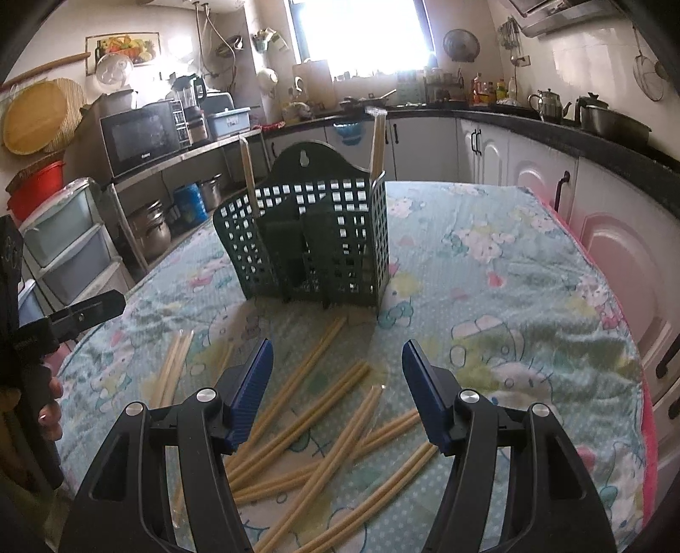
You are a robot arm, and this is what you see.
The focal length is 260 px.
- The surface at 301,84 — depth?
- It's about 1.567 meters away.
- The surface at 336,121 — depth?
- It's about 1.418 meters away.
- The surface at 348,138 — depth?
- It's about 1.411 meters away.
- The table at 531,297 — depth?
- It's about 0.225 meters away.
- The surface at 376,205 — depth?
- It's about 0.222 meters away.
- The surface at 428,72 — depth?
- It's about 1.422 meters away.
